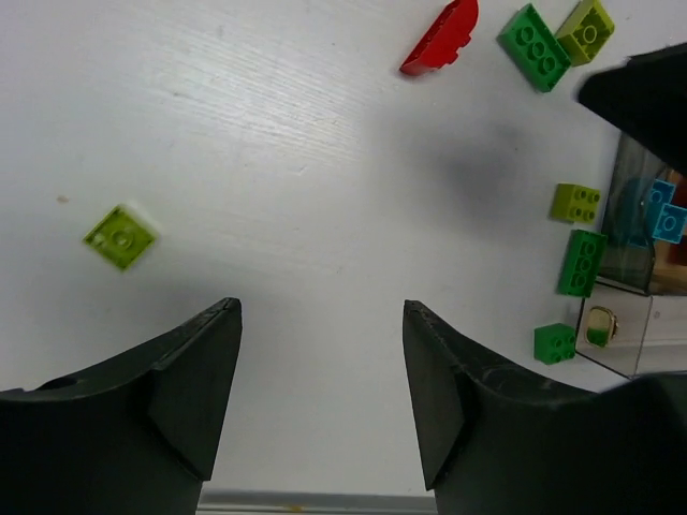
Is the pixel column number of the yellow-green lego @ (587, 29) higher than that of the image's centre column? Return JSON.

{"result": "yes"}

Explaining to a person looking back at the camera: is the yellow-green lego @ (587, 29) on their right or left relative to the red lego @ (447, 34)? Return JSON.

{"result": "left"}

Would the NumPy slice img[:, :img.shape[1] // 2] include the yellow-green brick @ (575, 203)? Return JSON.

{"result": "no"}

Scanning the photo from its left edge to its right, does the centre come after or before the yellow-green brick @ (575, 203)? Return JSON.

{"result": "before"}

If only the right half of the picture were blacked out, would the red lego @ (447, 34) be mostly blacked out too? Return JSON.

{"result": "yes"}

